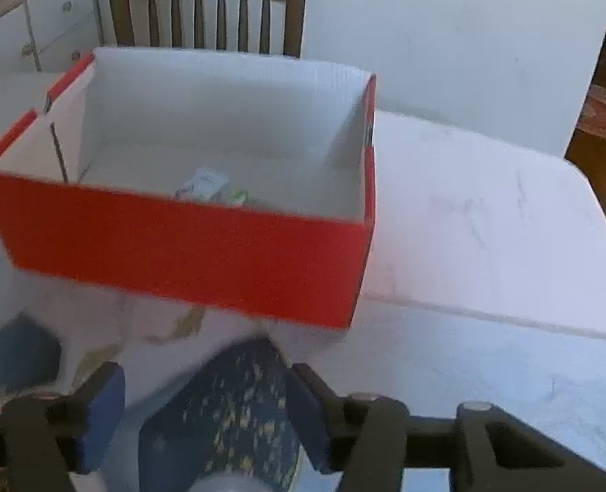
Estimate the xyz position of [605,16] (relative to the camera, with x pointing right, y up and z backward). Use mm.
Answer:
(765, 543, -1011)

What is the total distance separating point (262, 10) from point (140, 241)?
37.21 inches

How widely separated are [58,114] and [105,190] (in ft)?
0.532

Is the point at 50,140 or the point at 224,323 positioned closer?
the point at 224,323

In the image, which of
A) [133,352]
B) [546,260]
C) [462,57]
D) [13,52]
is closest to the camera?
[133,352]

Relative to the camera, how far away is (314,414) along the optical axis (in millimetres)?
106

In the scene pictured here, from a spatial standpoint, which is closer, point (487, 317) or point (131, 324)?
point (131, 324)

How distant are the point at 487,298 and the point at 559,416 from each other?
0.118 m

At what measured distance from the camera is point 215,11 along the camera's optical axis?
1.142 metres

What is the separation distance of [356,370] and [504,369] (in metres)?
0.119

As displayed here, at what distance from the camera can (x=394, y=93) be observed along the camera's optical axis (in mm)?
1267

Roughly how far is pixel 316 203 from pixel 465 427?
0.402 meters

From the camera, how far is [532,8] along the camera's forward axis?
41.17 inches

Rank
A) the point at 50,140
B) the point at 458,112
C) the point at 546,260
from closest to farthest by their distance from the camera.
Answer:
the point at 50,140 → the point at 546,260 → the point at 458,112

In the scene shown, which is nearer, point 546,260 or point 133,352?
point 133,352

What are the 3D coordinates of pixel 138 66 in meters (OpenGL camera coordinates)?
(-0.156, 0.179, -0.467)

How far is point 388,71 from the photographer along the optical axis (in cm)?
122.7

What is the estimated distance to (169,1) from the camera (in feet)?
3.596

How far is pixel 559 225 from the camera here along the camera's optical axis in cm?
49.7

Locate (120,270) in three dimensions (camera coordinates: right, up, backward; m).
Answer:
(-0.134, -0.019, -0.366)

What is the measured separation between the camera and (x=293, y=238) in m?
0.315

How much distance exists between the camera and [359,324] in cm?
38.6

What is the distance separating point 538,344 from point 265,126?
32.4 cm
